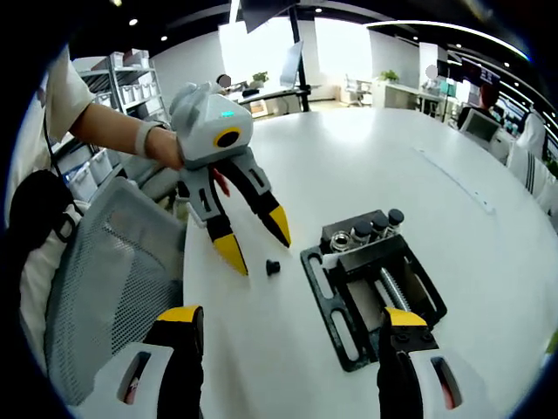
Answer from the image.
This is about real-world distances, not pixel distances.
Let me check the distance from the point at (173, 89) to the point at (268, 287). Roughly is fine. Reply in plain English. Measured point to point, the point at (173, 89) and the point at (268, 287) are 426 cm apart.
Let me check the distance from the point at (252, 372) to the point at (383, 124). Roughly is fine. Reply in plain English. Measured point to point, the point at (252, 372) and the point at (383, 124) are 76 cm apart.
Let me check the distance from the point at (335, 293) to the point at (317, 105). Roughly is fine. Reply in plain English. Measured point to point, the point at (335, 293) and the point at (317, 105) are 483 cm apart.
